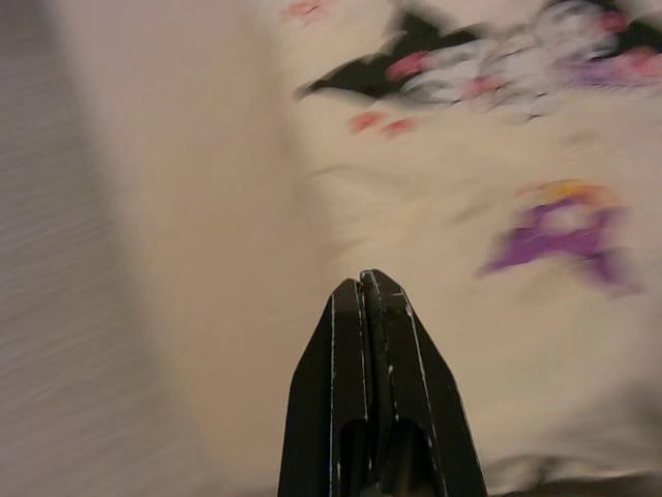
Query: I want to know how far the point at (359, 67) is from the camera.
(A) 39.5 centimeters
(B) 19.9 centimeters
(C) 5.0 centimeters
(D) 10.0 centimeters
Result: A
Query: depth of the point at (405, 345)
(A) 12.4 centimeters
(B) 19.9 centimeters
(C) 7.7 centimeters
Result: C
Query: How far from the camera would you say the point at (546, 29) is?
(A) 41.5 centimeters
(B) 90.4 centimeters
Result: A
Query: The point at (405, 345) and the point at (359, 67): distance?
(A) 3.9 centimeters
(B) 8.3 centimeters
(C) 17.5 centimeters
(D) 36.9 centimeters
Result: D
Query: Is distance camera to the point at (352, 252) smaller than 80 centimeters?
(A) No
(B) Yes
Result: B
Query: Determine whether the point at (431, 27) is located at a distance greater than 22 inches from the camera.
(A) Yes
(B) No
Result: B
